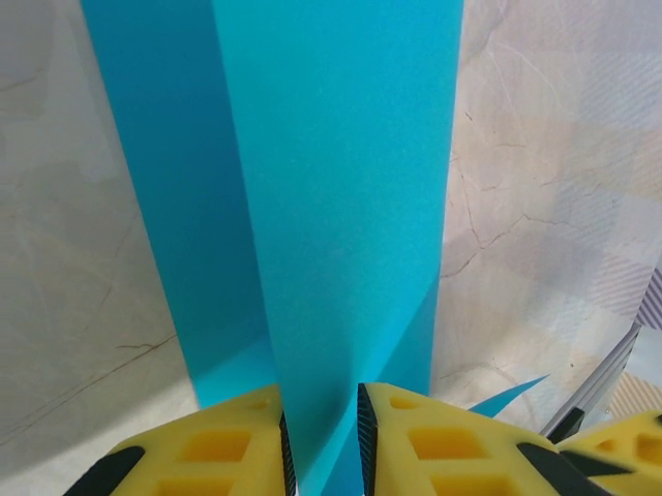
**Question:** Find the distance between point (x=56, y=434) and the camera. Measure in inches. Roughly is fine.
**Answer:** 3 inches

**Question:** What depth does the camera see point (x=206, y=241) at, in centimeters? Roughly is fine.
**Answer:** 9 centimeters

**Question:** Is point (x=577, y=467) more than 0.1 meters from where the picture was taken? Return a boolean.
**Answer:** True

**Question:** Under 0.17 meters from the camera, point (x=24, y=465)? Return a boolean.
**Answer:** True

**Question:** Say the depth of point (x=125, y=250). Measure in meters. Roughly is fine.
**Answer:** 0.08 meters

